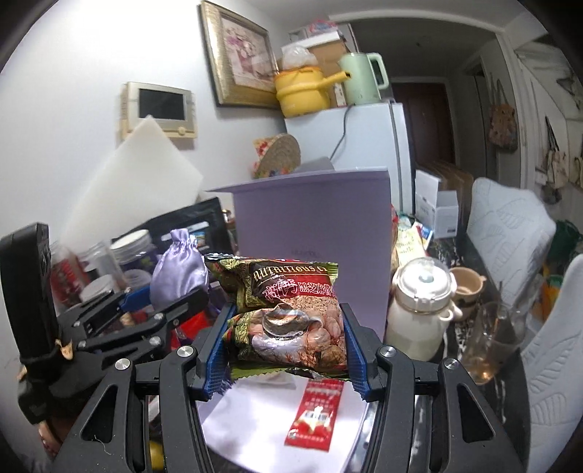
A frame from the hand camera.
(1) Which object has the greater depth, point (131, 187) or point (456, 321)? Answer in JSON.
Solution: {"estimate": "point (131, 187)"}
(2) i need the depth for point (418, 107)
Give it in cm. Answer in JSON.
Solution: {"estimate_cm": 250.6}
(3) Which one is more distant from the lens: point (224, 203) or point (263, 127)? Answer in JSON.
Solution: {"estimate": "point (263, 127)"}
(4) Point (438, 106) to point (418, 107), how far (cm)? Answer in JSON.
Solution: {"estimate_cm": 34.0}
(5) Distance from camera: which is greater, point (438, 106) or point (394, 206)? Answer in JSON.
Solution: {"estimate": "point (438, 106)"}
